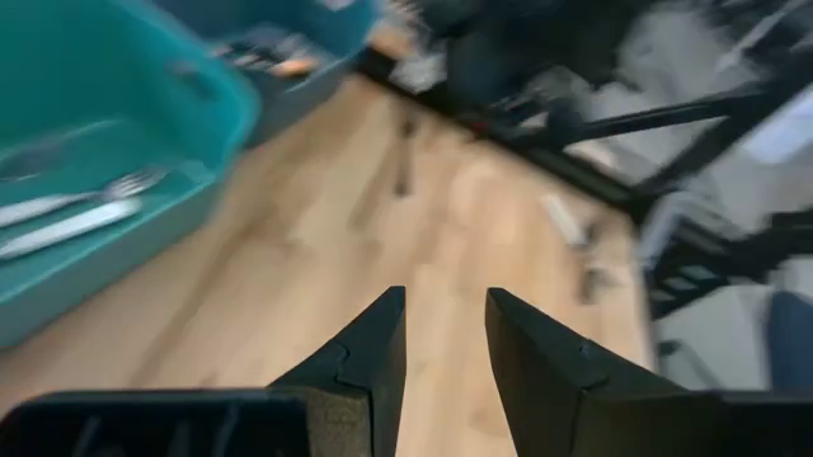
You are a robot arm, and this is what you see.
Q1. Which way should I jog the tool to line it up with the teal bin at <125, 103>, left or right?
A1. left

Q2. The teal bin at <125, 103> — how far ahead of the fingertips along the approach axis, in inches?
A2. about 12.2 in

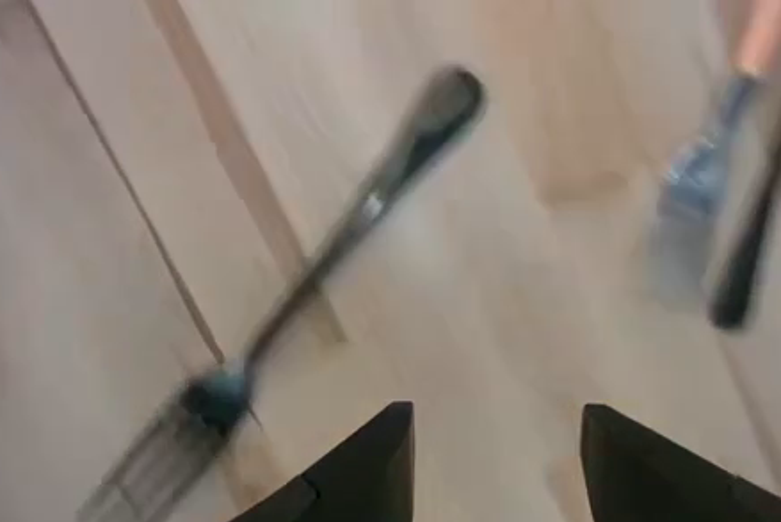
Q3. Which way should I jog the tool to line it up with the black-handled fork at <177, 448>, left or right?
A3. left

Q4. The black-handled fork at <177, 448> — how far ahead of the fingertips along the approach axis, in inches?
A4. about 3.5 in

